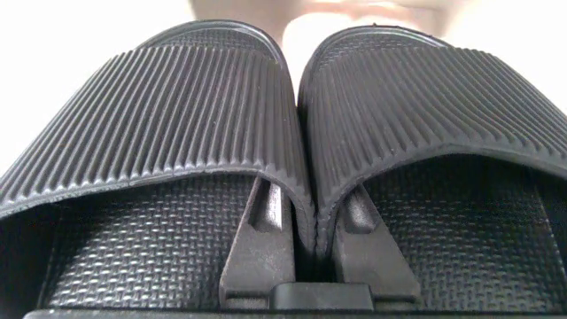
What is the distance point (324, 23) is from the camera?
0.423 meters

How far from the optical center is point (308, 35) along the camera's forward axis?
0.415 m
